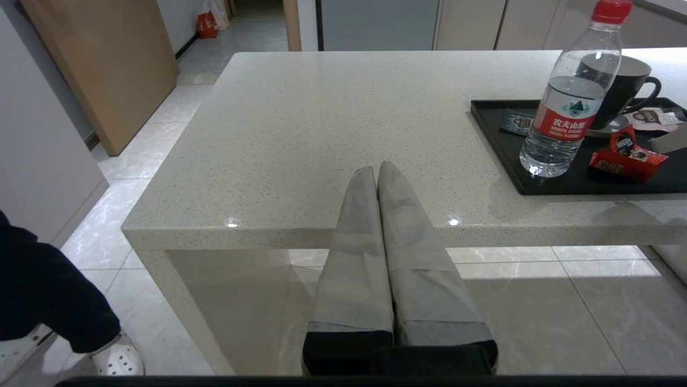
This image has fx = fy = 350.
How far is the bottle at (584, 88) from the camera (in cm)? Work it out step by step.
Physical size ≈ 6.4 cm
Edges: (552, 72), (603, 98)
Size in pixels = √((603 − 552)² + (98 − 72)²) = 57 px
Distance from the camera = focal length × physical size / size in pixels = 350 × 6.4 / 57 = 39.3 cm
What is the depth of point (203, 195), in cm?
47.5
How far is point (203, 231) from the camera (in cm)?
43.3
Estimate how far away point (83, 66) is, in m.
1.971
